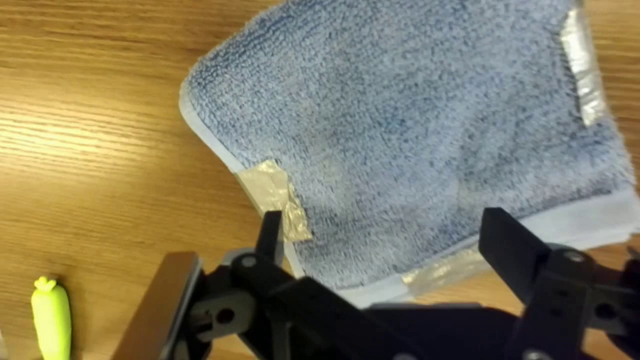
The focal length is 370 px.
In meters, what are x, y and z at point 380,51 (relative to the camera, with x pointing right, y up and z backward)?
(0.028, 0.059, -0.168)

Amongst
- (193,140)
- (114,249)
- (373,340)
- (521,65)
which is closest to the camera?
(373,340)

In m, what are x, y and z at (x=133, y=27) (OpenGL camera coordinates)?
(-0.097, 0.080, -0.190)

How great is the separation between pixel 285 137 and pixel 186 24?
7.4 cm

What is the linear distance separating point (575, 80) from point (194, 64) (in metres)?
0.177

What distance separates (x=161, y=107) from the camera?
20.2 cm

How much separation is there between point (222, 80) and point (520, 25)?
133 millimetres

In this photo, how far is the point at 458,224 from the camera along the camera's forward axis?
0.634 feet

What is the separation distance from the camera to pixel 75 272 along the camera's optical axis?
0.880 feet

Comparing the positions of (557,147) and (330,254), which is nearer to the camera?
(557,147)

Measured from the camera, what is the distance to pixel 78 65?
0.205 meters

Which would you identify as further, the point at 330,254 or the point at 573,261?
the point at 330,254

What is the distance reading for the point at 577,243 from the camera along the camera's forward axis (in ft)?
0.599

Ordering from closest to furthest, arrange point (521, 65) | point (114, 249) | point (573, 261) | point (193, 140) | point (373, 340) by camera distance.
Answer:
point (373, 340), point (573, 261), point (521, 65), point (193, 140), point (114, 249)

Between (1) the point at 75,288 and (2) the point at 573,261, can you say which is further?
(1) the point at 75,288

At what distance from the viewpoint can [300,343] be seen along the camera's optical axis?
10.0 centimetres

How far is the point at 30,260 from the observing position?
27.3 cm

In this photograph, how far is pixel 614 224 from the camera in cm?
17.4

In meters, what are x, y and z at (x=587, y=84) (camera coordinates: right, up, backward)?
(0.115, 0.041, -0.158)

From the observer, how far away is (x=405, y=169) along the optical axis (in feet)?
0.612

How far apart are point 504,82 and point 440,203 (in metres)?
0.065

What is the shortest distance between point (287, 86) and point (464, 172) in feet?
0.318

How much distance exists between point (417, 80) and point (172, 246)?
0.603ft
